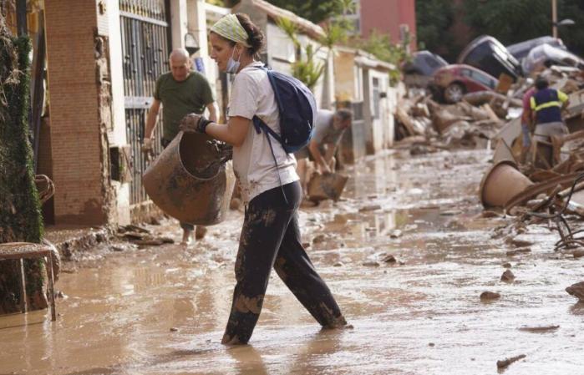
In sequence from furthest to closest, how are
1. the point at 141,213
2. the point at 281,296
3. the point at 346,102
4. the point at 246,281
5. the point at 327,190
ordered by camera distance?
the point at 346,102
the point at 327,190
the point at 141,213
the point at 281,296
the point at 246,281

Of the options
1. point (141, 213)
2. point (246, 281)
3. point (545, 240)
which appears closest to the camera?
point (246, 281)

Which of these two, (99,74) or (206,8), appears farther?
(206,8)

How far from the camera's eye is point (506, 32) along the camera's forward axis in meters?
59.2

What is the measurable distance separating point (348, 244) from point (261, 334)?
482 cm

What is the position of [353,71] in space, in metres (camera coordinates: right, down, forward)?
(1.83, -3.44, 31.80)

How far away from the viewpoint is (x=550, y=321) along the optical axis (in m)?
6.01

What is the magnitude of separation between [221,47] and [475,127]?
3195cm

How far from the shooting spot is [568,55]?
144ft

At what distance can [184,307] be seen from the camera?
744 cm

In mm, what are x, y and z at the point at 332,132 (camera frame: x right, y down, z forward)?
(554, -747, 14547)

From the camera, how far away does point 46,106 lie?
11.8 metres

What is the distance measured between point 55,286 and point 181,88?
109 inches

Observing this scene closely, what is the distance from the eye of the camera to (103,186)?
11.5 metres

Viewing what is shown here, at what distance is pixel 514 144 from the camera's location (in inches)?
799

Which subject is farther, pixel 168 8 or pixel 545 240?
pixel 168 8

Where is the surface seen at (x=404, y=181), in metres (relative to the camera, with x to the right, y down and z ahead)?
(2.16, -0.11, 20.55)

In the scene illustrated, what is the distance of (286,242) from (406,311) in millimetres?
1150

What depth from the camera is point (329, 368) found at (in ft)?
16.9

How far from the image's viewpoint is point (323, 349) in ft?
18.4

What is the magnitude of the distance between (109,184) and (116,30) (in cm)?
177

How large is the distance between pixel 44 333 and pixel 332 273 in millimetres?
2923
